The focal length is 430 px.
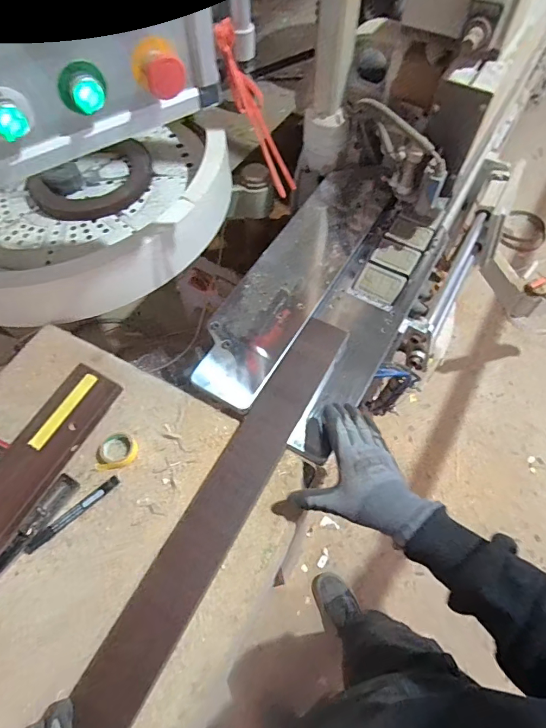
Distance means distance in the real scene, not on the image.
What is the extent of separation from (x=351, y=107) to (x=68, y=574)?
2.849 feet

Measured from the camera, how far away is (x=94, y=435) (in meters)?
0.618

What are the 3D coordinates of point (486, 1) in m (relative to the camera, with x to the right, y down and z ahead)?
(0.284, -0.481, 0.571)

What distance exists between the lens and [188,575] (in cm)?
53.1

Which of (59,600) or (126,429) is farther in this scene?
(126,429)

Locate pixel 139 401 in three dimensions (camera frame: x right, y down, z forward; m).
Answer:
(-0.198, 0.056, 0.640)

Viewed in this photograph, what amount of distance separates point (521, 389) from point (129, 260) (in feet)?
5.388

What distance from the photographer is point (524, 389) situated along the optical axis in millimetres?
1738

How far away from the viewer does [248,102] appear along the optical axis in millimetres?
505

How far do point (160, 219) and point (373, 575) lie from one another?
1.256 m

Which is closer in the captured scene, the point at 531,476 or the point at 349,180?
the point at 349,180

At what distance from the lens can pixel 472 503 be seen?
1.497m

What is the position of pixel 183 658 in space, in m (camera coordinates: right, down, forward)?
(-0.102, 0.336, 0.490)

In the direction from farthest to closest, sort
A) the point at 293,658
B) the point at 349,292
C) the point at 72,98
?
the point at 293,658
the point at 349,292
the point at 72,98

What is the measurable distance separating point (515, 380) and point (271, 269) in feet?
4.742

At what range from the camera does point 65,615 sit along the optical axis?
1.691 ft

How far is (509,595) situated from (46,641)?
0.508m

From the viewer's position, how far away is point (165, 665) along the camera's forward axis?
0.489 meters

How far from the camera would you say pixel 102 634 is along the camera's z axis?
50.5 centimetres

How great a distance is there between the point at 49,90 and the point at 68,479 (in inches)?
18.09

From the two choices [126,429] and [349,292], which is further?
[349,292]

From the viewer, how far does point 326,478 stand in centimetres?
59.4

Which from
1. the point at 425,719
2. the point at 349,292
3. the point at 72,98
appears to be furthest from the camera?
the point at 349,292
